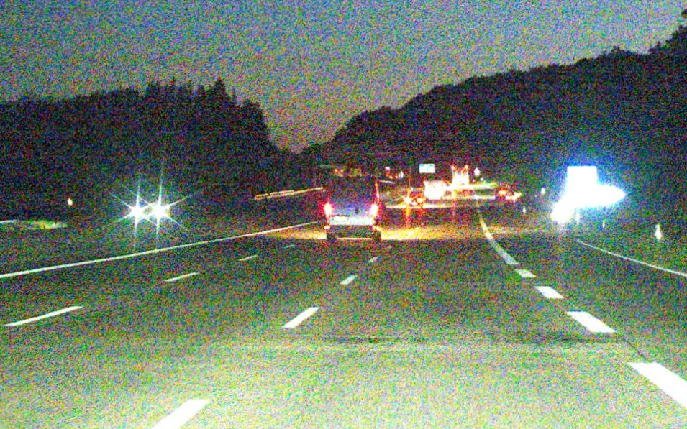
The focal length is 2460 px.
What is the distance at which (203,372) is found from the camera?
908 inches

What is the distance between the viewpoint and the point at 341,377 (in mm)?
22261

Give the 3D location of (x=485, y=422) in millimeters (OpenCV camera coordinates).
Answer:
(1021, 1484, 17691)

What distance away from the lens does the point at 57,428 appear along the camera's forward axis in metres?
17.2

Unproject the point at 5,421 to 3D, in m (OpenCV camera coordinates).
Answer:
(-2.43, 1.48, 17.82)

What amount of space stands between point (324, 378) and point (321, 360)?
2.53 metres

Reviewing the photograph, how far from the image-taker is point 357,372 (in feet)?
76.0

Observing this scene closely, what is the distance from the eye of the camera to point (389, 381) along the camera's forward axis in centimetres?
2189

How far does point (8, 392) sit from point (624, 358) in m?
7.35

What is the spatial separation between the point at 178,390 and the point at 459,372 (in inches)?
132

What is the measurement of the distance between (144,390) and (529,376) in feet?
12.3

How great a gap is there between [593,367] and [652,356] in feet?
6.25

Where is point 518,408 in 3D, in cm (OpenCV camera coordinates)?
(134, 149, 1896)

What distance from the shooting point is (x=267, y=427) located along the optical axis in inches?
682

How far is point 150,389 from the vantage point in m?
20.7

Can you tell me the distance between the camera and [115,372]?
22.9 metres

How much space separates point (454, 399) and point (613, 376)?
316 centimetres

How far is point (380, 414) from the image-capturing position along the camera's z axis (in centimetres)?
1840
